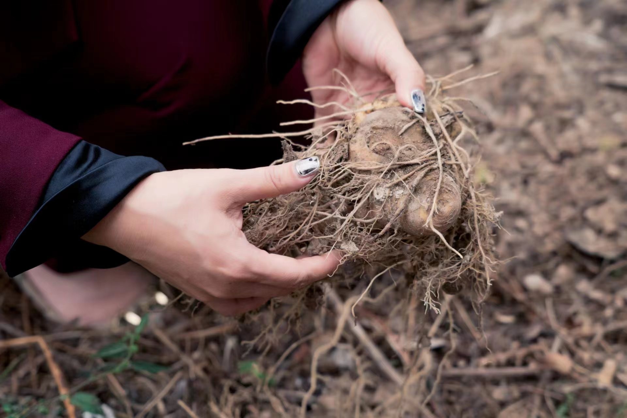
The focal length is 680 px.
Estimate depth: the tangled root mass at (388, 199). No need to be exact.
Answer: 19in
